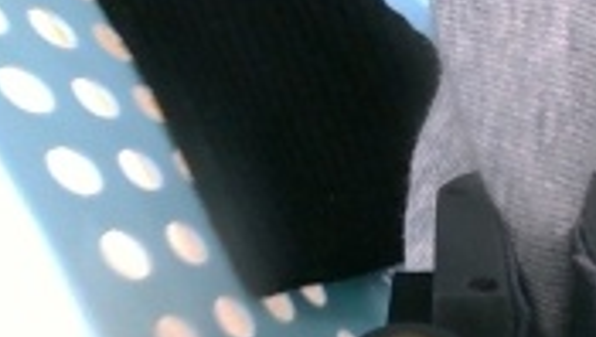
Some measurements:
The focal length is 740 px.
Query: I'd like the distance from the camera to the grey sock near (x=560, y=100).
Result: 86 millimetres
Query: nearer the camera? the point at (x=192, y=267) or the point at (x=458, y=209)
Result: the point at (x=458, y=209)
Query: How far is the point at (x=192, y=267) away from the grey sock near (x=560, y=100)?
Result: 66 millimetres
Query: What's the depth to the point at (x=100, y=100)?
Result: 137 millimetres
Query: Distance of the point at (x=393, y=131) from the lens?
Result: 154 millimetres
